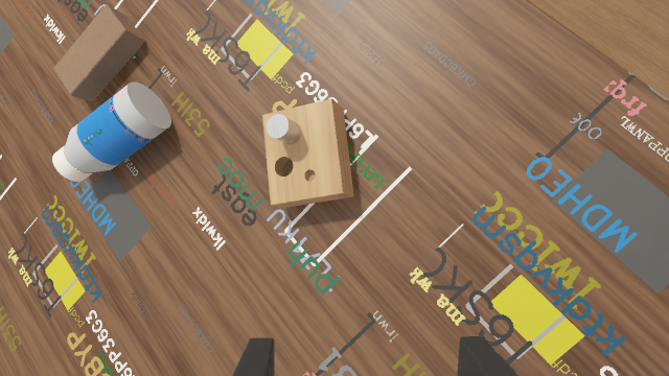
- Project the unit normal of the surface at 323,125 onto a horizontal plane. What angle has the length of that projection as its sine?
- 0 degrees
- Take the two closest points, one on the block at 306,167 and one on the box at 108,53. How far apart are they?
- 153 mm
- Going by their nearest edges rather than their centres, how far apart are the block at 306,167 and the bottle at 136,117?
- 90 mm
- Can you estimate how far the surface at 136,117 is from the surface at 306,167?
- 139 mm
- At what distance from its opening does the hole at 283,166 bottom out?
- 13 mm
